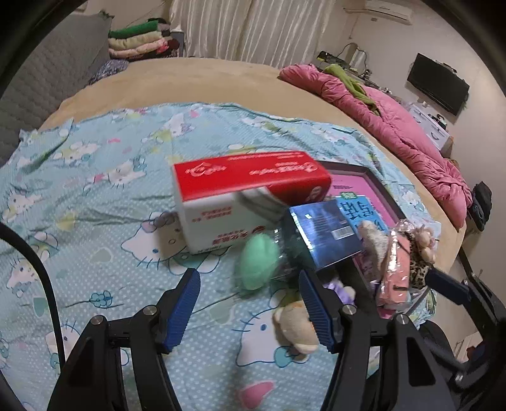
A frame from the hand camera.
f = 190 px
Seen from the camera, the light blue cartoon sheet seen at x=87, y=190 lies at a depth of 211 mm.
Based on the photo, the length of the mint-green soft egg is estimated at 58 mm.
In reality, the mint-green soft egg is 38 mm wide.
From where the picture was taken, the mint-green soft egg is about 186 mm away.
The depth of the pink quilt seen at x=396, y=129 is 675 mm.
